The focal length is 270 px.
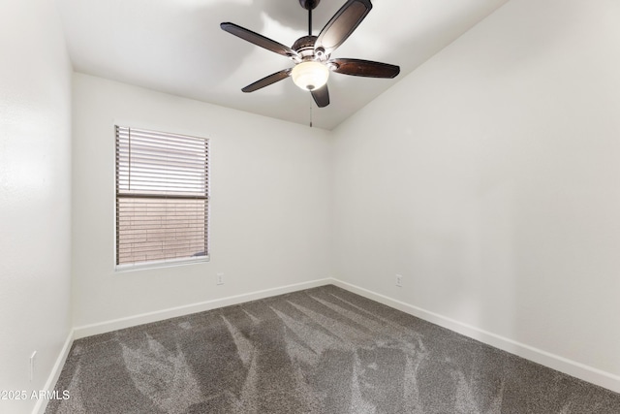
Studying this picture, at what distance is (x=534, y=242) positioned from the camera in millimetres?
2131

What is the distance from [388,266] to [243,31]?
280 centimetres

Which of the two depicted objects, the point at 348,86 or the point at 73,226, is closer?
the point at 73,226

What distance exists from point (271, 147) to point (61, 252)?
238 centimetres

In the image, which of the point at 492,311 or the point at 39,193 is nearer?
the point at 39,193

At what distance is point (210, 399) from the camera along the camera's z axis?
5.47 feet

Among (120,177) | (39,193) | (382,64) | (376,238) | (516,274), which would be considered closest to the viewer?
(39,193)

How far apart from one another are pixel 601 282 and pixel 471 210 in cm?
96

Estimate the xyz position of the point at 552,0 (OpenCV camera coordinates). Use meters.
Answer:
(1.83, -1.56, 2.02)

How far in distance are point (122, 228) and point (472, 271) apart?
3.41m

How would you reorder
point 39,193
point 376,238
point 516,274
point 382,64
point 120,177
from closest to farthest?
1. point 39,193
2. point 382,64
3. point 516,274
4. point 120,177
5. point 376,238

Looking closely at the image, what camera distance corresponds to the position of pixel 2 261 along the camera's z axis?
1.07 m

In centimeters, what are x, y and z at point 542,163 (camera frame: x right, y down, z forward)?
(181, -34, 209)

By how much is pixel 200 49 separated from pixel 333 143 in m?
2.31

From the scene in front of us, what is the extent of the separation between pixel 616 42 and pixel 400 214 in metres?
2.06

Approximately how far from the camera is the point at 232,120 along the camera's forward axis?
3.29 metres

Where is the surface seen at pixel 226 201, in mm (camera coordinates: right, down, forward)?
(-1008, -70, 3221)

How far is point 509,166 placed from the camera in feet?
7.43

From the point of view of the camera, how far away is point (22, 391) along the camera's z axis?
1.26 metres

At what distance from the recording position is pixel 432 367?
79.3 inches

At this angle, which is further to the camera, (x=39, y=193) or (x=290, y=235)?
(x=290, y=235)

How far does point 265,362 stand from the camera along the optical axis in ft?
6.80

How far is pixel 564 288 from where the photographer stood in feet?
6.51
